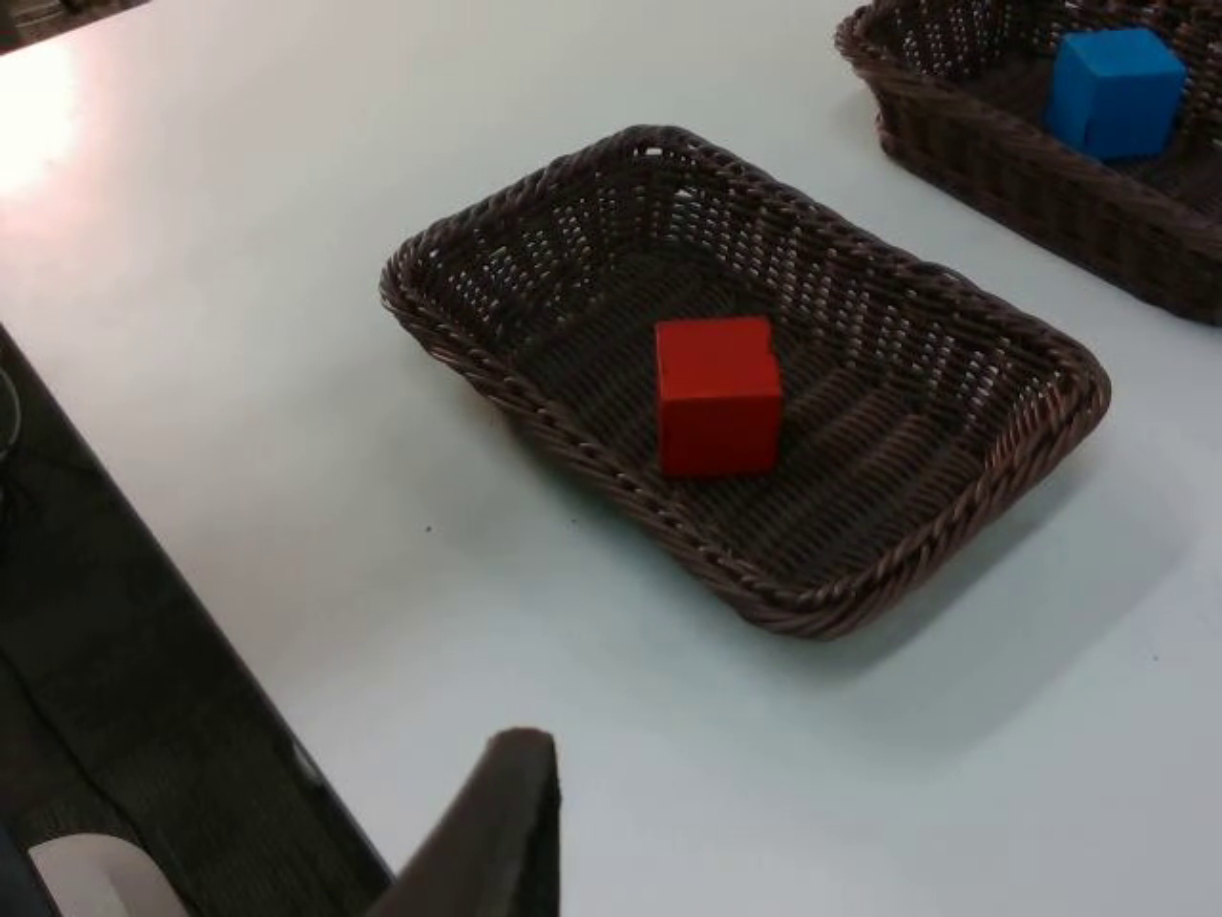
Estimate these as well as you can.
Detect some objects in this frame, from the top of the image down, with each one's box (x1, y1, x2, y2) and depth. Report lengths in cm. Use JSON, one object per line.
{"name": "brown wicker basket", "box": [836, 0, 1222, 325], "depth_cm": 70.6}
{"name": "blue cube", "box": [1046, 29, 1188, 160], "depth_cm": 61.0}
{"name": "brown wicker basket", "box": [382, 128, 1109, 638], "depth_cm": 52.8}
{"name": "red cube", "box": [657, 317, 781, 478], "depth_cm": 48.0}

